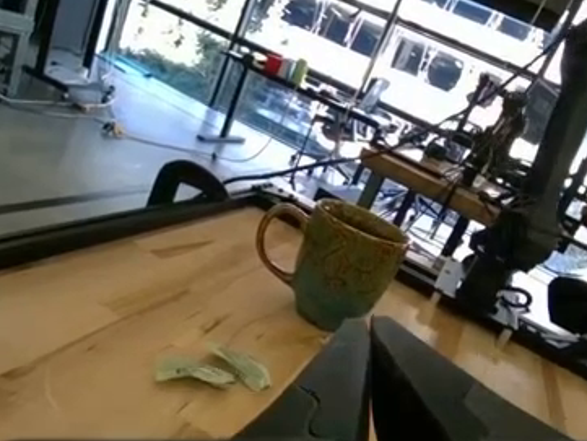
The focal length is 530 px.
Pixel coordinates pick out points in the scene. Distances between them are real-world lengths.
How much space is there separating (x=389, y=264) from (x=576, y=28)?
1.419 ft

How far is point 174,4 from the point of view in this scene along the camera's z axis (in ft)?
15.592

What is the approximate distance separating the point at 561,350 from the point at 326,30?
4.083m

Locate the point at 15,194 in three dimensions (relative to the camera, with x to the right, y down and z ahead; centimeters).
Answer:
(-134.9, -12.3, 265.1)

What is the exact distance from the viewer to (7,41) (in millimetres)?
3734

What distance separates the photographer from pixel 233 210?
76.5 cm

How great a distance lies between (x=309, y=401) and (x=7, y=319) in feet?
1.190

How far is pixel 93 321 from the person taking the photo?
40.4cm

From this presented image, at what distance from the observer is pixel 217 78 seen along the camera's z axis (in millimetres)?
4750

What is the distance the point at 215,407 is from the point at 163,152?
4040mm

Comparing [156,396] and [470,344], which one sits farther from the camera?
[470,344]

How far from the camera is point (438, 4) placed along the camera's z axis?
4.167 meters

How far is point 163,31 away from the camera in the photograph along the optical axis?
483.0 centimetres

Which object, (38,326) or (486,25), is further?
(486,25)

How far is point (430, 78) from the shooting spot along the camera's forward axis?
4.249 metres

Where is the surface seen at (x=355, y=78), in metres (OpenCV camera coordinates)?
(0.518, -1.162, 4.393)

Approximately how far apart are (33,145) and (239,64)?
1952 mm

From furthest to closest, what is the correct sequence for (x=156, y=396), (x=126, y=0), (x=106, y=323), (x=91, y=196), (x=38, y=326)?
(x=126, y=0)
(x=91, y=196)
(x=106, y=323)
(x=38, y=326)
(x=156, y=396)

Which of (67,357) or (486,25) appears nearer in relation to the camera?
(67,357)

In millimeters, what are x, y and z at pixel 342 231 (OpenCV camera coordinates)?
(46, 11, 492)

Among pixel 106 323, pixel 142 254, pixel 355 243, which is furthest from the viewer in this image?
pixel 142 254

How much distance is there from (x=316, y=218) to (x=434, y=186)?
5.185 ft

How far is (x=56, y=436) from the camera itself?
293mm
